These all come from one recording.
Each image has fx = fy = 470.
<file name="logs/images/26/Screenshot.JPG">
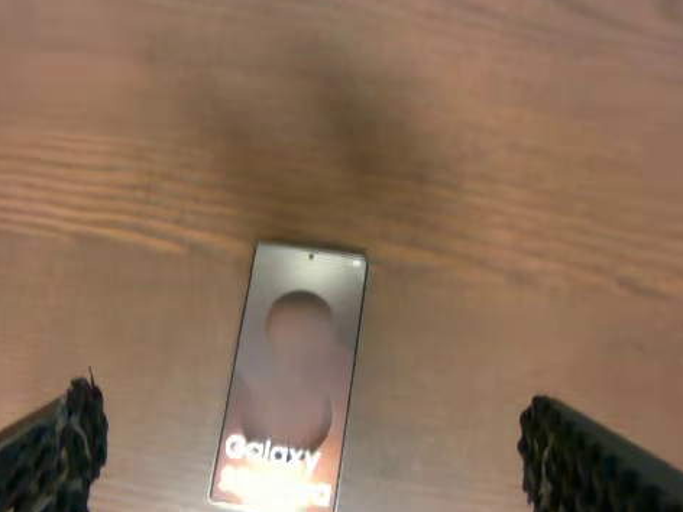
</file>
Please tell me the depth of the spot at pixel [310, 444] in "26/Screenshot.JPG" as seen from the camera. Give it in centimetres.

~28.6 cm

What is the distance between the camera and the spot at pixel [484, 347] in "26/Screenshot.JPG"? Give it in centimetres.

~31.6 cm

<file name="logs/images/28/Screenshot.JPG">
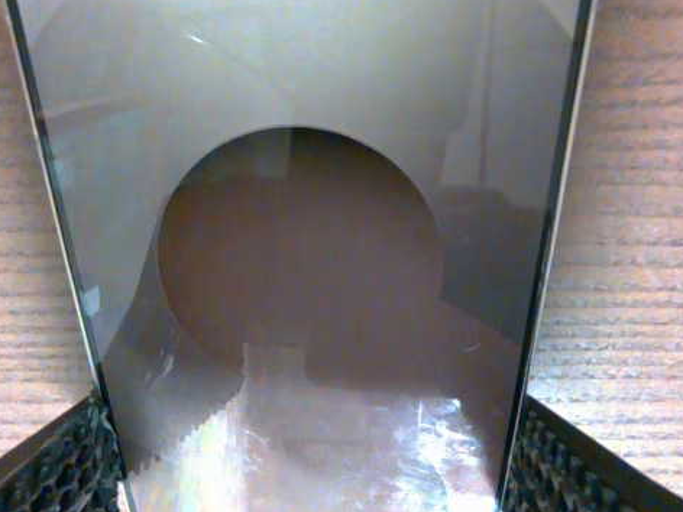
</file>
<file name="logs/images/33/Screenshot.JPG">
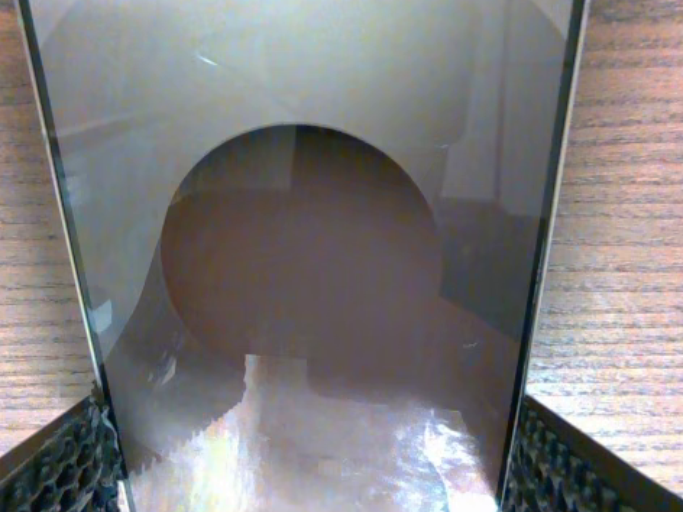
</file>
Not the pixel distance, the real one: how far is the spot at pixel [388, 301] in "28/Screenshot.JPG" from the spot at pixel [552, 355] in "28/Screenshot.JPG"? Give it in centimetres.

~3.6 cm

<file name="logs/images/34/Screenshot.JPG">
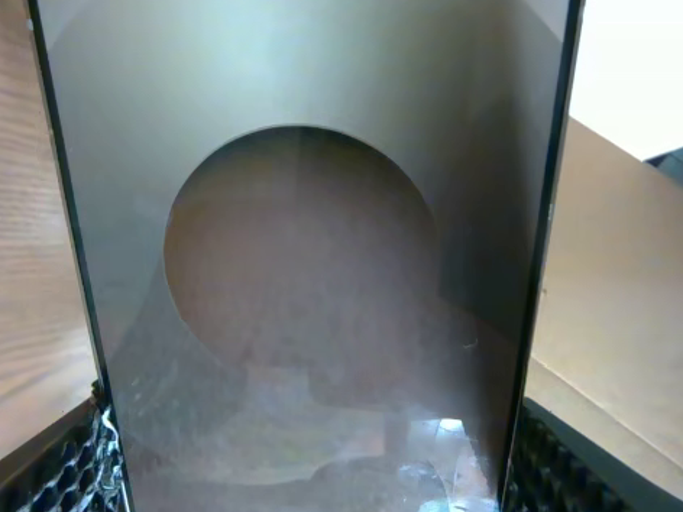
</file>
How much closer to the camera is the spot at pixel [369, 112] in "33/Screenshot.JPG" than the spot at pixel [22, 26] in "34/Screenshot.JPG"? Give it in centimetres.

6.7 cm

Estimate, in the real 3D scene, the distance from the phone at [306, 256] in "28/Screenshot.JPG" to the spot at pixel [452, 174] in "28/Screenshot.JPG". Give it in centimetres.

~2.7 cm

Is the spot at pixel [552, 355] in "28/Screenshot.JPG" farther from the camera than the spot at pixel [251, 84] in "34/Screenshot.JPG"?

Yes

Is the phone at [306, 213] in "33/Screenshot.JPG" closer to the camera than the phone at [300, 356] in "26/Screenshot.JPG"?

Yes

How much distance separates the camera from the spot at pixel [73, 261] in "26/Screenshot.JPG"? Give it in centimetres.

~30.8 cm

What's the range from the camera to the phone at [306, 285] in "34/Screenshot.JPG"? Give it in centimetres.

~8.0 cm

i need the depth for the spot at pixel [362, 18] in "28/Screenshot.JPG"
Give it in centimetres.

~6.5 cm

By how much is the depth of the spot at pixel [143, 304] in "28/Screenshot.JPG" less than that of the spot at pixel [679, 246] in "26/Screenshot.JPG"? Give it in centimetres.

26.3 cm

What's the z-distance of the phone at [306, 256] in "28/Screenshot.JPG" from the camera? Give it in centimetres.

~7.8 cm

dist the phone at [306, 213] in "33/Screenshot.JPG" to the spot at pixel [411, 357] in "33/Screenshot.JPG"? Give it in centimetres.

~3.2 cm

